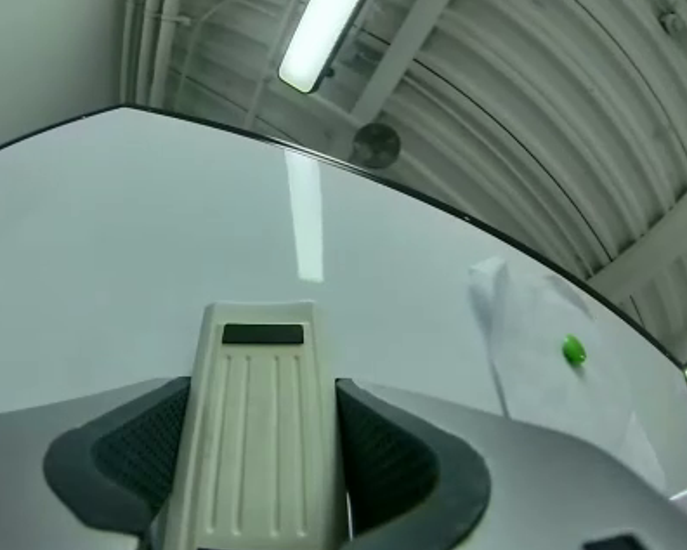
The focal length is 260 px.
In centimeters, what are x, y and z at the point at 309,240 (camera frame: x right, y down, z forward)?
(-2.6, -2.7, 20.6)

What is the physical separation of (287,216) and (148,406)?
18.6cm

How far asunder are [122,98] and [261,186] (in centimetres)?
201.5

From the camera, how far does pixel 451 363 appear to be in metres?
0.170

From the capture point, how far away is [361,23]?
986mm

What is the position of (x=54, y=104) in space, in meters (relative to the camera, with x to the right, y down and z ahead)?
(-1.734, -1.077, 0.790)

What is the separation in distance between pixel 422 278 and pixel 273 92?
1.558m

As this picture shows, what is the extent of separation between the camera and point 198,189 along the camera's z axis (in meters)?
0.209

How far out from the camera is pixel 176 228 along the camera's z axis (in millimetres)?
168

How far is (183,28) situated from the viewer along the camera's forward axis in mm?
968

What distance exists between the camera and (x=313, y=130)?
140.5 cm

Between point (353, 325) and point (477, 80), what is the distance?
144.3 cm

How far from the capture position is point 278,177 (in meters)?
0.266

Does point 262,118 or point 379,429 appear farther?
point 262,118

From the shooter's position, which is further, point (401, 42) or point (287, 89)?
point (287, 89)

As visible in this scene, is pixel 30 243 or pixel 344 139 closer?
pixel 30 243

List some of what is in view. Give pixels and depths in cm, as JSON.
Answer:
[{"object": "eraser", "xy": [259, 458], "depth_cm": 7.3}, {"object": "board", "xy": [52, 275], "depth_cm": 10.1}]

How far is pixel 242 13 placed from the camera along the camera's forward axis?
1018 mm
